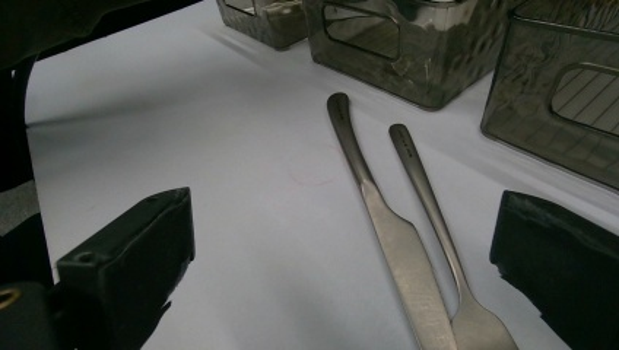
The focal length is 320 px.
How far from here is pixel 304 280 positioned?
16.0 cm

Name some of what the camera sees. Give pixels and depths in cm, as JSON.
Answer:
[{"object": "steel fork", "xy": [438, 219], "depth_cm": 16.9}, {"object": "steel knife", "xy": [394, 247], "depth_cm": 16.4}]

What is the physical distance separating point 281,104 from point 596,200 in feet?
0.72

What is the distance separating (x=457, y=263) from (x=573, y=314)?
9.0 centimetres

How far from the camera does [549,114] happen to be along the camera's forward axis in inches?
6.67

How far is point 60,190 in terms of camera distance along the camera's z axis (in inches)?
9.74

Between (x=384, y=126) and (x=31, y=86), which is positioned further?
(x=31, y=86)

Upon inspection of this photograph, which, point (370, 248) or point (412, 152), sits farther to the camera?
point (412, 152)

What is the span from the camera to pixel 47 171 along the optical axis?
0.27m

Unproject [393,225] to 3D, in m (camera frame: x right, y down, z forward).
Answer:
(0.046, 0.027, 0.173)

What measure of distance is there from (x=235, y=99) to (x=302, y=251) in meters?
0.18

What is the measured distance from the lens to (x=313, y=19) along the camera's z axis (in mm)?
283

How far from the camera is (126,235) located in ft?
0.20

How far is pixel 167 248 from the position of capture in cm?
7.1

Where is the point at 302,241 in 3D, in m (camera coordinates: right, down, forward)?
(-0.003, 0.037, 0.177)

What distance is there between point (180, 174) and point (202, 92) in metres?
0.12

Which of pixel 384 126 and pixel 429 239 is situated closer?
pixel 429 239

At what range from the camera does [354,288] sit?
15.4 cm
